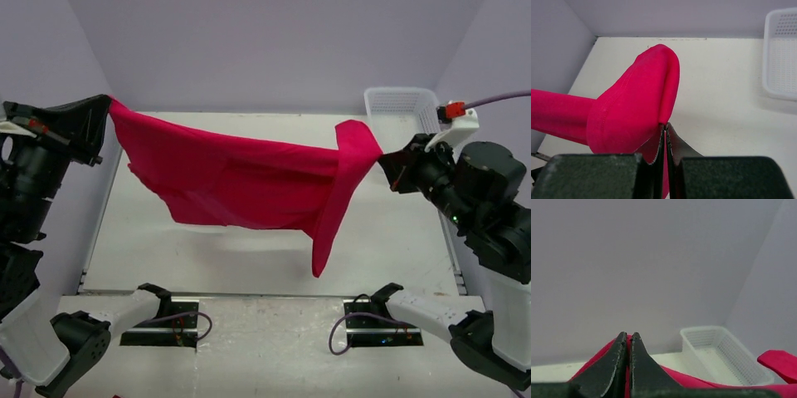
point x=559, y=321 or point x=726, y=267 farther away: Point x=726, y=267.
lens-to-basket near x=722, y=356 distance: 120 cm.
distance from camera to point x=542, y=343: 84 cm.
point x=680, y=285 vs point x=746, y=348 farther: Point x=746, y=348.
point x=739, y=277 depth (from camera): 111 cm.
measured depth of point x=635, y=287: 90 cm.
